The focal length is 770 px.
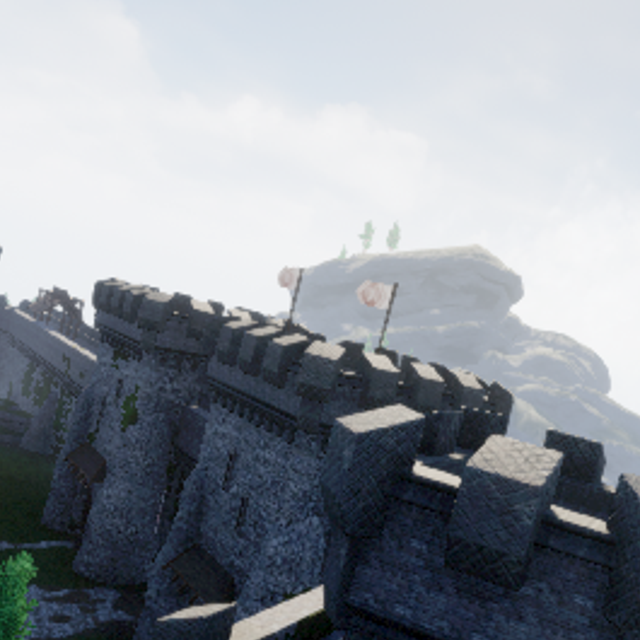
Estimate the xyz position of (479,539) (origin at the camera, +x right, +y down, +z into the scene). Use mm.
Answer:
(2639, 3654, 12151)

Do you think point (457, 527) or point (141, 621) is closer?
point (457, 527)

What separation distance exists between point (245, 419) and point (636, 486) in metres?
26.7

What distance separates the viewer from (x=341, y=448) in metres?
13.8

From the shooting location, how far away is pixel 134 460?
48.9 m

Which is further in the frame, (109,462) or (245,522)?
(109,462)

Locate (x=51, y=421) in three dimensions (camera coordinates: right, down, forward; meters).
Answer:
(-23.49, 9.84, 75.85)

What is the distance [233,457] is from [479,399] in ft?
38.6

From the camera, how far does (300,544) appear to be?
3179 centimetres

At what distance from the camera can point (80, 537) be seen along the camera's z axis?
54291mm

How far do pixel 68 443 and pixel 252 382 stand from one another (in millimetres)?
25599

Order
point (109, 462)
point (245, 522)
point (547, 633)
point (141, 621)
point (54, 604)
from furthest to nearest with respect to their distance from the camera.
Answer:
1. point (109, 462)
2. point (54, 604)
3. point (141, 621)
4. point (245, 522)
5. point (547, 633)

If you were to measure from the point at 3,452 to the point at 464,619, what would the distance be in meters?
67.0

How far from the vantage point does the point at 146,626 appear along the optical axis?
38.9 metres

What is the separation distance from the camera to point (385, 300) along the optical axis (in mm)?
44938

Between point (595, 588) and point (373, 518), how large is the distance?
13.2 feet

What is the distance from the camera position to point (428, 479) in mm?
13293

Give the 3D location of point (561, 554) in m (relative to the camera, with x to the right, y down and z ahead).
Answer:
(3.99, 3.91, 11.95)

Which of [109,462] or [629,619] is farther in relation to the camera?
[109,462]

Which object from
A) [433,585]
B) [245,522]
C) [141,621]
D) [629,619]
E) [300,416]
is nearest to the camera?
[629,619]

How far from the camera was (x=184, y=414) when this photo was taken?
164 ft

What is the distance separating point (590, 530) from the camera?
38.7ft

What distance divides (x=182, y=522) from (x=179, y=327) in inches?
553
